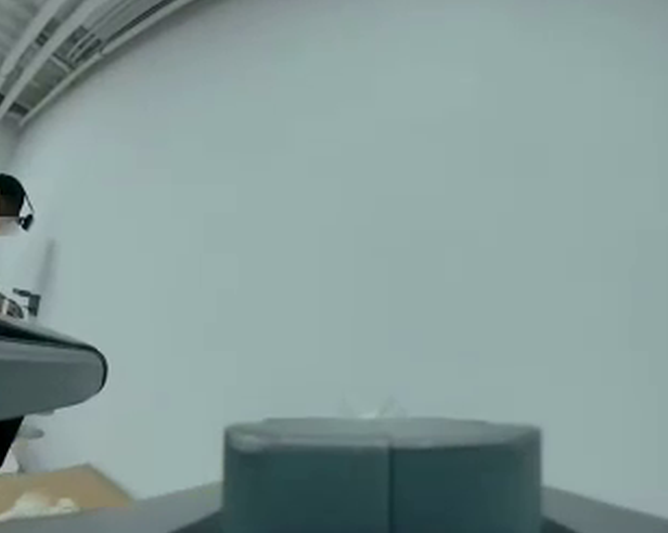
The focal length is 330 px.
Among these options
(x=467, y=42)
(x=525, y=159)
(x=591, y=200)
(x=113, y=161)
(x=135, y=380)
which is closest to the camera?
(x=591, y=200)

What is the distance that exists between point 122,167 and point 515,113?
49.25 inches

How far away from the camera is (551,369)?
40.2cm

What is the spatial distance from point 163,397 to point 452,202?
76.8 centimetres

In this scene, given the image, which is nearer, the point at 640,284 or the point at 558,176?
the point at 640,284

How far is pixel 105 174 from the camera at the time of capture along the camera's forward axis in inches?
46.36

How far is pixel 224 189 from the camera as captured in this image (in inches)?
32.03

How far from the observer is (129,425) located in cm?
75.2

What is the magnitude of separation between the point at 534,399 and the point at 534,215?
300 mm

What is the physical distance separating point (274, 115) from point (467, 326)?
69.0cm

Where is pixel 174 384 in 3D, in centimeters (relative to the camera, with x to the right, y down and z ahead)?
(-38.0, 26.6, 71.0)

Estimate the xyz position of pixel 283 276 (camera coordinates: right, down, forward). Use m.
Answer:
(-0.102, 0.019, 0.658)

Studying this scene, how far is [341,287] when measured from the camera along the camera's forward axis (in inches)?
23.39

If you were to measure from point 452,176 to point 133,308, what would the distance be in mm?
872

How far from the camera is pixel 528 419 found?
1.294ft

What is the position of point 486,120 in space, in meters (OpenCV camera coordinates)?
(0.285, -0.290, 0.569)

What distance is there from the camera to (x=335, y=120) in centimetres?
72.5

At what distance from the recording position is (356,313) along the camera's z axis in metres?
0.566

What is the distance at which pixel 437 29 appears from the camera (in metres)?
0.695

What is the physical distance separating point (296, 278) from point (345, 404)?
0.258 meters

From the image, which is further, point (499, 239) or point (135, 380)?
point (135, 380)

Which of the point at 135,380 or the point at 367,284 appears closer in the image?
the point at 367,284

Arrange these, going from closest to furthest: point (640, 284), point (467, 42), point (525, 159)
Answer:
1. point (640, 284)
2. point (525, 159)
3. point (467, 42)
